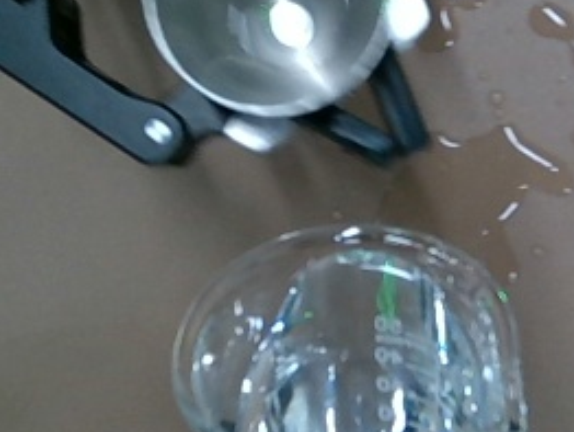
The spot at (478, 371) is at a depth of 16 centimetres.
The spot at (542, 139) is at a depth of 29 centimetres.
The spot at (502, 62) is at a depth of 29 centimetres.
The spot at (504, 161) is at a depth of 30 centimetres.
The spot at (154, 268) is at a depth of 34 centimetres.
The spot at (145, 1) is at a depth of 16 centimetres.
